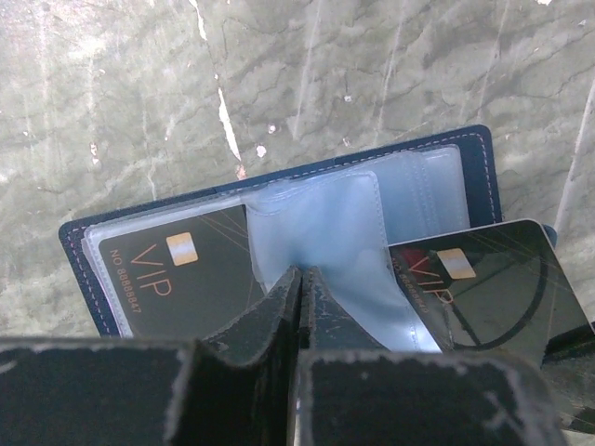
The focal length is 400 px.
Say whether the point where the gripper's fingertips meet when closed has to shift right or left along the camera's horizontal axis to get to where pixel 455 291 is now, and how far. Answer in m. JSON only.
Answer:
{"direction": "right", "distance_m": 0.048}

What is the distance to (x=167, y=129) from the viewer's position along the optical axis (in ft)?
0.47

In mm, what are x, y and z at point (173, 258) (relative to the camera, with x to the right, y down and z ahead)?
(-44, 13, 144)

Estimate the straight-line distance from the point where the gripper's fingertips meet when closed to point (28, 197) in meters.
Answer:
0.10

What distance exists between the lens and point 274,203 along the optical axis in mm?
139

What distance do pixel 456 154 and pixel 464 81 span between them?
0.03 m

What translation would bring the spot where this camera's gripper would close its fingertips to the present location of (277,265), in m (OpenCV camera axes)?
(-0.010, -0.003, -0.005)

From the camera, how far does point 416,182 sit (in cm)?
13.4

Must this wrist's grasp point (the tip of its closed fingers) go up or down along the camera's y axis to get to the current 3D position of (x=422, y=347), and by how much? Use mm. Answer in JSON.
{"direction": "down", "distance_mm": 27}

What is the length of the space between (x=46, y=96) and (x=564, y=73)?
18.2cm

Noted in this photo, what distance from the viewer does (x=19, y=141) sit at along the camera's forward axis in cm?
14.5

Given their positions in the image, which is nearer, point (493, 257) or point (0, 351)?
point (0, 351)

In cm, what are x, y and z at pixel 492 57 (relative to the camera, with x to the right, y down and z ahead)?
(6.9, -5.9, 13.7)

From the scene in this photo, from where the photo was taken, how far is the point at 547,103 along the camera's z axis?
14.1cm

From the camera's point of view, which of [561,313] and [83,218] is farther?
[83,218]

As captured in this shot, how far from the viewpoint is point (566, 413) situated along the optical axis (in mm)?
119

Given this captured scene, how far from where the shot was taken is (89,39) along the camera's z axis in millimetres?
137

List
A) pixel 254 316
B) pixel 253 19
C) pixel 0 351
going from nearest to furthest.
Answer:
pixel 0 351
pixel 254 316
pixel 253 19

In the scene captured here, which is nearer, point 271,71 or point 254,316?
point 254,316

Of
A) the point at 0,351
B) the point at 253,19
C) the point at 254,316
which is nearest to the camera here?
the point at 0,351

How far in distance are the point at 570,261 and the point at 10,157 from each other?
8.55 inches

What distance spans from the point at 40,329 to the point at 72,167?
6.8cm

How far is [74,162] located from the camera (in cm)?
14.7

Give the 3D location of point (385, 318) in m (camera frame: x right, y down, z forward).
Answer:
(0.033, 0.035, 0.146)

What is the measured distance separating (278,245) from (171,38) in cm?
7.8

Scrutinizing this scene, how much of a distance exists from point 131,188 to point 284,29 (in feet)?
0.26

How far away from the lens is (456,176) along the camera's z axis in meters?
0.14
